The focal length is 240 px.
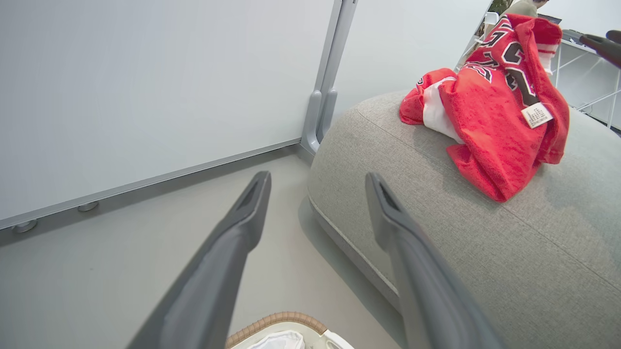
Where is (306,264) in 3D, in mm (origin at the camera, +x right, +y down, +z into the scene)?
(-10, 216, 512)

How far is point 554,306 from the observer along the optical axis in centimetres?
24.0

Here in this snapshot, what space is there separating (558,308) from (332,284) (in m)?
0.351

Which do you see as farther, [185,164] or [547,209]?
[185,164]

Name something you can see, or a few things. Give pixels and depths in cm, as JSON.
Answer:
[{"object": "jersey", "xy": [490, 130], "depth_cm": 28.2}]

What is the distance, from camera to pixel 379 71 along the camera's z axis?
0.840m

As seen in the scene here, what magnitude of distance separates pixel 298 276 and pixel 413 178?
1.030 feet

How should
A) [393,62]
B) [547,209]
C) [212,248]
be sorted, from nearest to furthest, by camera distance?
[212,248], [547,209], [393,62]

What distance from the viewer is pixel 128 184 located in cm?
48.1

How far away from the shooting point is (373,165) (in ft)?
1.212

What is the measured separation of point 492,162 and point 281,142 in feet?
1.795

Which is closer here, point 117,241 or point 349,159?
point 349,159

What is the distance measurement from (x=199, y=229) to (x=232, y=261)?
1.700ft

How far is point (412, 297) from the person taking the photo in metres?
0.062

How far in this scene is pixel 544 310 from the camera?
24.5 cm

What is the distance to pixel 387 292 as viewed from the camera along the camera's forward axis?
0.415 m

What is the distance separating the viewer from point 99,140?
39.7cm

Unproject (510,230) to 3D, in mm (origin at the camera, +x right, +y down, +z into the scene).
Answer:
(235, 77, 269)
